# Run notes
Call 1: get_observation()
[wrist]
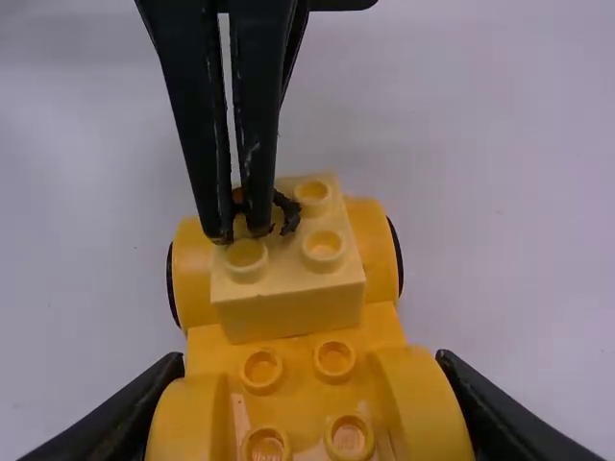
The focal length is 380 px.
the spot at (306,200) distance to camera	9.4 centimetres
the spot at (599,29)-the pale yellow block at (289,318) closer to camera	the pale yellow block at (289,318)
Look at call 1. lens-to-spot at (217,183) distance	7.0 centimetres
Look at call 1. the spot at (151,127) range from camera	18.8 centimetres
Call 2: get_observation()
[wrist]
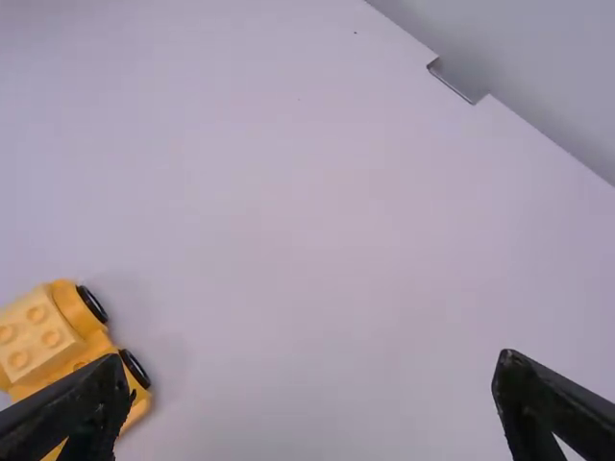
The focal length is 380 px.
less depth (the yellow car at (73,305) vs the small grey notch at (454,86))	the yellow car
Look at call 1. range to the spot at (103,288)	12.4 centimetres
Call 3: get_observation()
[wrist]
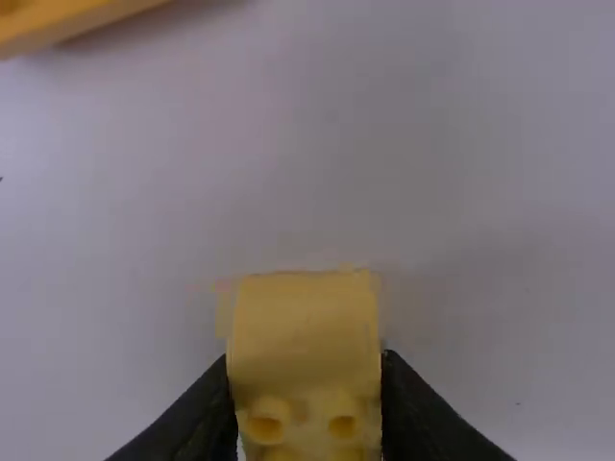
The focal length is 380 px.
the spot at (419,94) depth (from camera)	7.1 centimetres
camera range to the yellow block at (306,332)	7.5 centimetres
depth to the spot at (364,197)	7.9 centimetres
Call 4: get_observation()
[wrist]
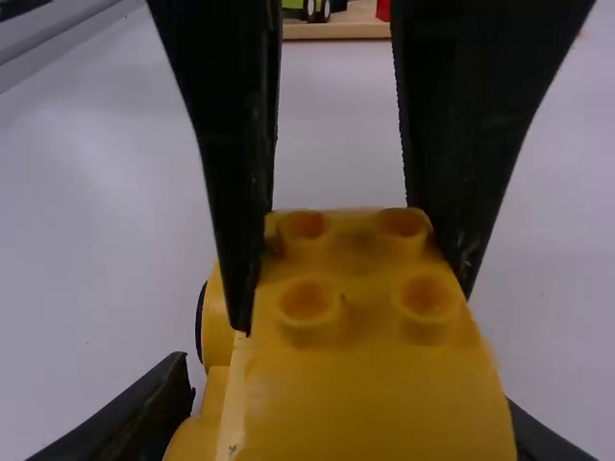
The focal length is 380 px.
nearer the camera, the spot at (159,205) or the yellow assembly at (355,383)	the yellow assembly at (355,383)
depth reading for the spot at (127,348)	11.9 centimetres
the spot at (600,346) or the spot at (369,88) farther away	the spot at (369,88)
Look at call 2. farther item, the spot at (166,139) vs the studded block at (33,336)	the spot at (166,139)
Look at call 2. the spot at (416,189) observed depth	31.5 centimetres
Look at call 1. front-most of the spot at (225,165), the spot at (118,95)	the spot at (225,165)
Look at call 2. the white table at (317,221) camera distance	28.7 centimetres
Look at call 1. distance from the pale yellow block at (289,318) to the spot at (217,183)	3.4 centimetres
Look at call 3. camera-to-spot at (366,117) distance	7.3 centimetres
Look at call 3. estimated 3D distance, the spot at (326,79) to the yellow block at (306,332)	4.9 centimetres
